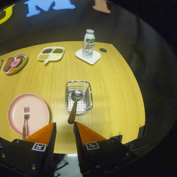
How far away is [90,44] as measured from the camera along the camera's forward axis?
1.149 ft

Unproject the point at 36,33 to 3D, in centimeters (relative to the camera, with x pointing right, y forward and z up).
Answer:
(-34.4, 35.7, 49.7)

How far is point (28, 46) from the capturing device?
1.443ft

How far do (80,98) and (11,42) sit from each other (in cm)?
77.7

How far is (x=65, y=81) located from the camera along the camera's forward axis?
0.340m

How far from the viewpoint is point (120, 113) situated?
30.3cm

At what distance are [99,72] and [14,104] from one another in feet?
1.437

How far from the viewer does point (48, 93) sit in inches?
11.68

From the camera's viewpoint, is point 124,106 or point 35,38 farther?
point 35,38

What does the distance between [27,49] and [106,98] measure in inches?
27.79

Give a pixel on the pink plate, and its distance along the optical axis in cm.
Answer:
(28,114), 22.6 cm

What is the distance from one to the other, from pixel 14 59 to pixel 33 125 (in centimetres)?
52.3

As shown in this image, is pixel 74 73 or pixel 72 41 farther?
pixel 72 41

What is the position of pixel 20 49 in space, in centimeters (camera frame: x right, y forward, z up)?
(-56.7, 42.3, 42.6)

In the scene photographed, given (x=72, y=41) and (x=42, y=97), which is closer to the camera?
(x=42, y=97)

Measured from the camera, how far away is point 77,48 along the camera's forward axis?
0.487 metres

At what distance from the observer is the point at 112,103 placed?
1.060ft

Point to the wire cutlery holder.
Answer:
(82, 105)

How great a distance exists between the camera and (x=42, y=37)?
1.369 ft
